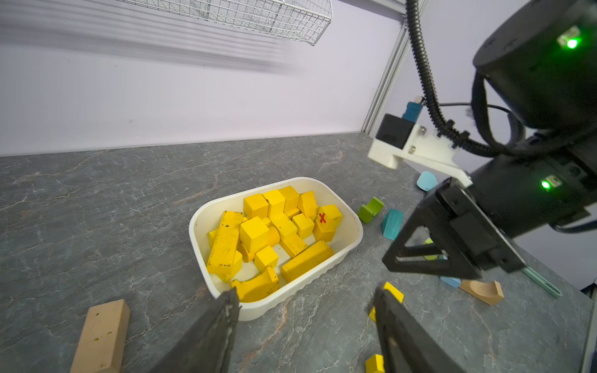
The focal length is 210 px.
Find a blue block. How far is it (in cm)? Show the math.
Pixel: (392, 222)
Opposite edges: (387, 237), (396, 209)
Size in pixels = sqrt((396 - 387)**2 + (237 - 209)**2) = 29 px
True size ~ 5.9 cm
Depth = focal length * true size / size in pixels = 210 * 5.9 / 29 = 42.7 cm
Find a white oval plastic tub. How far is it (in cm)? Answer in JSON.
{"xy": [206, 218], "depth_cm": 30.6}
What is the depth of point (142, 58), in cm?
42.5
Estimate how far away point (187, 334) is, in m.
0.07
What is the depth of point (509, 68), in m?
0.11
